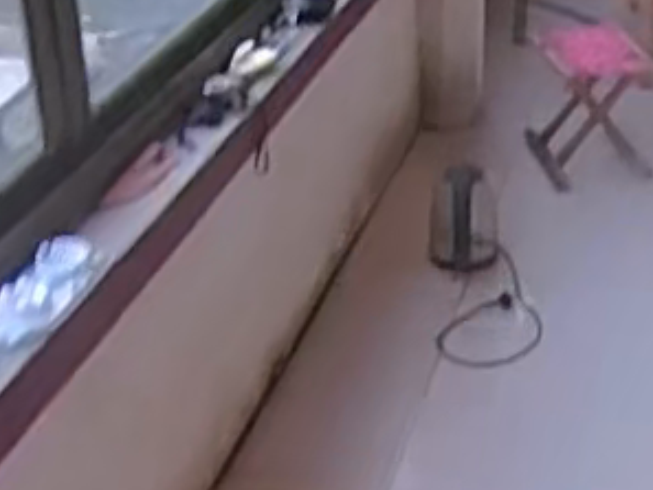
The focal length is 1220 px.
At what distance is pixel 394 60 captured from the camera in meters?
2.761

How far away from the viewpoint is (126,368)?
5.274 ft

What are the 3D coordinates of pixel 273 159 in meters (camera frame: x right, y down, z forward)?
(-0.080, -0.135, 1.931)

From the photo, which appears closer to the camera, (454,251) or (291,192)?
(291,192)

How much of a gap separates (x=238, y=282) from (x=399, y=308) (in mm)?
519

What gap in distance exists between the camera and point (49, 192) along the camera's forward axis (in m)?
1.515

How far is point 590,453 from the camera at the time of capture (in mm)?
2141

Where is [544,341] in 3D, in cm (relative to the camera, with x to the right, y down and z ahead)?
(41.2, 18.3, 229.1)

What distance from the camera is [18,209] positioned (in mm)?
1472

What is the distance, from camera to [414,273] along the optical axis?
244.9cm

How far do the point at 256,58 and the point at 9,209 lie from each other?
1.971 ft

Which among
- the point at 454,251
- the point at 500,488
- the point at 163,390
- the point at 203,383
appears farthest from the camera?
the point at 454,251

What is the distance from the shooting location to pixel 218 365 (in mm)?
1971

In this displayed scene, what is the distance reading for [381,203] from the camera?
270.2 centimetres

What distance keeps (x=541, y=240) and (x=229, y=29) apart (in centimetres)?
97.2

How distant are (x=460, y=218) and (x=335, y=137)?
13.30 inches

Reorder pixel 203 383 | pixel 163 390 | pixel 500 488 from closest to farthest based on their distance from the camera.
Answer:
1. pixel 163 390
2. pixel 203 383
3. pixel 500 488

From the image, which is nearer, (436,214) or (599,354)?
(599,354)

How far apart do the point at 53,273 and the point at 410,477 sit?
2.934 ft

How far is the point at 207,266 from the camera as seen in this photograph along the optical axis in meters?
1.789

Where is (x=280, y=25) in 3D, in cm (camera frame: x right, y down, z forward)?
(-7.6, -37.0, 206.0)

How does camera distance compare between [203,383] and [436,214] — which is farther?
[436,214]

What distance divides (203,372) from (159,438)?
0.474ft
